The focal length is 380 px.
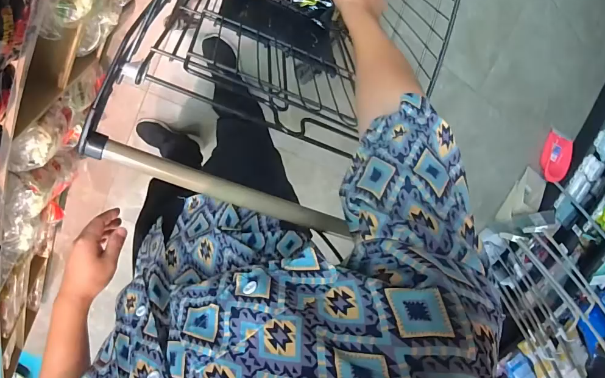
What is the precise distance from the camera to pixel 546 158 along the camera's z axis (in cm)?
175.9

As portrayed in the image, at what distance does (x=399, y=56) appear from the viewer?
0.455 m

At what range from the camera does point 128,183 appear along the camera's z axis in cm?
147.8

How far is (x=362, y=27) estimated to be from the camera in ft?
1.568

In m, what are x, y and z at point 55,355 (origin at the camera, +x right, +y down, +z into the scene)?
(-0.307, 0.235, 0.382)

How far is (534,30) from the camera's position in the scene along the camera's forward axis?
140.5 cm

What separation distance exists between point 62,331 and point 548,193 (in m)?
2.443

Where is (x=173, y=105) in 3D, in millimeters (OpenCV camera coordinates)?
(-469, -307, 1296)

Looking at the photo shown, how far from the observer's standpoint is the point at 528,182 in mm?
1896

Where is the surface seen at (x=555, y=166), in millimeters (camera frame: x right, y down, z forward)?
(1499, -75, 1810)

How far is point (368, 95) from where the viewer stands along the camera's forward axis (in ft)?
1.459

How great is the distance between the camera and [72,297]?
0.415 metres

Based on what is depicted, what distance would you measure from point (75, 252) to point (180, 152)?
0.830 meters

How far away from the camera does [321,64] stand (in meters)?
0.601
